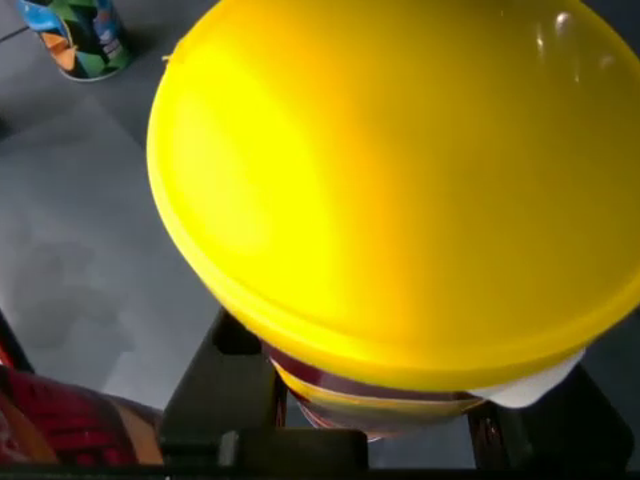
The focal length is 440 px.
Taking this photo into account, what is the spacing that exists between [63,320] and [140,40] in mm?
255

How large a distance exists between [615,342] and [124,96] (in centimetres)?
39.0

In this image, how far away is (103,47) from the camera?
0.343m

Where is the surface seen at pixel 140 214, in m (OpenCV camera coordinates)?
(-0.124, -0.018, 0.306)

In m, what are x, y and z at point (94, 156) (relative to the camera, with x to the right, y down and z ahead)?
(-0.171, -0.063, 0.334)

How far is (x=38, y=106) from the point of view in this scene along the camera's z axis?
0.364m

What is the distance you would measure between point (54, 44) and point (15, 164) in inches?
3.73

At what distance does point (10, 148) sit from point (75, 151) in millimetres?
53

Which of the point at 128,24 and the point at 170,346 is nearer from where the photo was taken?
the point at 170,346

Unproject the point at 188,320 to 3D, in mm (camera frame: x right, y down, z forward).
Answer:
(-79, 49, 266)

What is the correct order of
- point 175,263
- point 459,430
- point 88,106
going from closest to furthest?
point 459,430 < point 175,263 < point 88,106

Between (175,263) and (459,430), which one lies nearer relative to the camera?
(459,430)

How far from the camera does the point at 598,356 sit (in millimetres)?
239

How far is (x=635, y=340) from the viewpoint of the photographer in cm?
24.1

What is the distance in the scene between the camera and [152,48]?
0.386 m

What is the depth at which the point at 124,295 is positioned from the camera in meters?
0.276

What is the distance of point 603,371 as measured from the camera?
0.770 feet

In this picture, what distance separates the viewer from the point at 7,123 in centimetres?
35.5

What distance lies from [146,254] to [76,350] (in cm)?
6.9

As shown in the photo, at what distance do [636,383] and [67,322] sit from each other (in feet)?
1.073

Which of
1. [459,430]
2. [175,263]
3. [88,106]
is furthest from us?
[88,106]

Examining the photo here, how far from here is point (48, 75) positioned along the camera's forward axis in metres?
0.382

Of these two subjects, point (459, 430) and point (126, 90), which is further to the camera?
point (126, 90)
